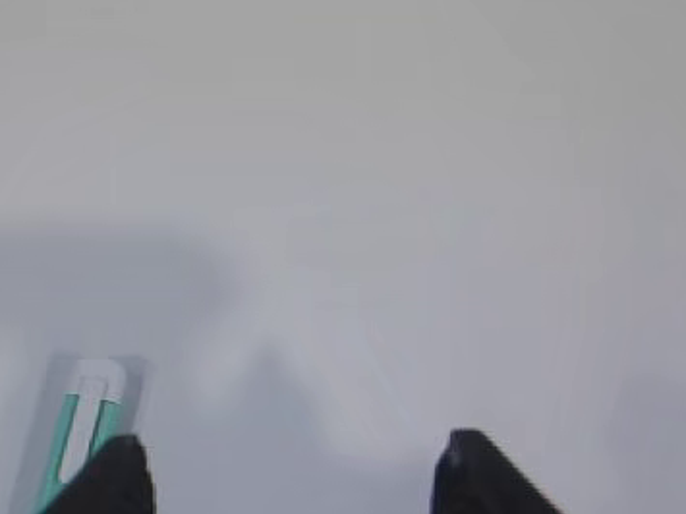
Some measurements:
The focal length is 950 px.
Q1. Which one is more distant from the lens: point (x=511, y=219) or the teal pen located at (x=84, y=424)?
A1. point (x=511, y=219)

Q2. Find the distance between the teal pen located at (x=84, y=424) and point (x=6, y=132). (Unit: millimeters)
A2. 108

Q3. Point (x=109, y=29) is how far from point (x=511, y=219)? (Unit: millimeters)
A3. 154

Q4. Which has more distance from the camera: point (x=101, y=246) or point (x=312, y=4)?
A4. point (x=312, y=4)

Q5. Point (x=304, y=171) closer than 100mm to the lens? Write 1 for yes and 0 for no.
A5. 0

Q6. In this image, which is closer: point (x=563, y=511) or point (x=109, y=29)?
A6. point (x=563, y=511)

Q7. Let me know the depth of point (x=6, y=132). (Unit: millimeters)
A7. 311

